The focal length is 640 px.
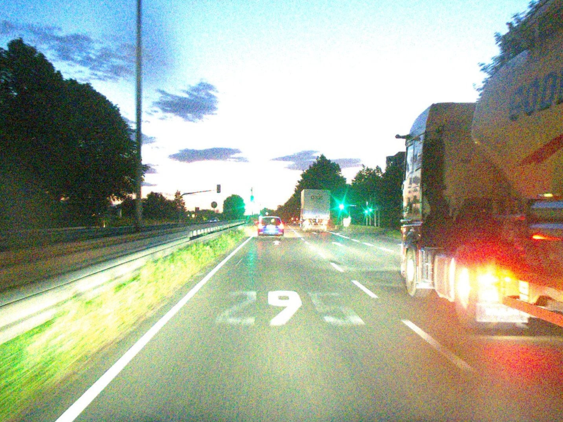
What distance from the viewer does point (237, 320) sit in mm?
9396

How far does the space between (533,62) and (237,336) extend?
4.78 m

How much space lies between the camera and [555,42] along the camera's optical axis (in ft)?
22.4

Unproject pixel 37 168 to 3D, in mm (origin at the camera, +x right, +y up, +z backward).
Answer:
(-16708, 2739, -43655)

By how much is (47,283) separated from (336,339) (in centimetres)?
358

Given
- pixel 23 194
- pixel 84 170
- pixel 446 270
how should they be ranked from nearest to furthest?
1. pixel 446 270
2. pixel 23 194
3. pixel 84 170

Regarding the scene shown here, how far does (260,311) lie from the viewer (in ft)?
33.9

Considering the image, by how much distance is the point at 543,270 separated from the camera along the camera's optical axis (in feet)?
25.3

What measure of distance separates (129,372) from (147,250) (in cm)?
647

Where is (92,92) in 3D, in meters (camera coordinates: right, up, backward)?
(-16.78, 10.04, -56.49)

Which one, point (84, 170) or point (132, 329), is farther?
point (84, 170)

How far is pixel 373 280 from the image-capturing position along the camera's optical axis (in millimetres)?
15717

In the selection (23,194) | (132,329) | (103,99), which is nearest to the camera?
(132,329)

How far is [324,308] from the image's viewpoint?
10730 millimetres

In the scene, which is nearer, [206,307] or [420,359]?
[420,359]

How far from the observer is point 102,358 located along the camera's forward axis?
22.6 feet

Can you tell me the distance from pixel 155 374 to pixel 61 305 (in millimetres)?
1521

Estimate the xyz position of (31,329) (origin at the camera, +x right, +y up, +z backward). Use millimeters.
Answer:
(-2391, -1078, -6082)

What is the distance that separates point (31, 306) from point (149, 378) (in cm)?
131

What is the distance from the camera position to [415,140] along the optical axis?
41.8 feet

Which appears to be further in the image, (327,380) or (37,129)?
(37,129)

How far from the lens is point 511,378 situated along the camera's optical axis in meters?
6.22

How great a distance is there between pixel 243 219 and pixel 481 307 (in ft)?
162
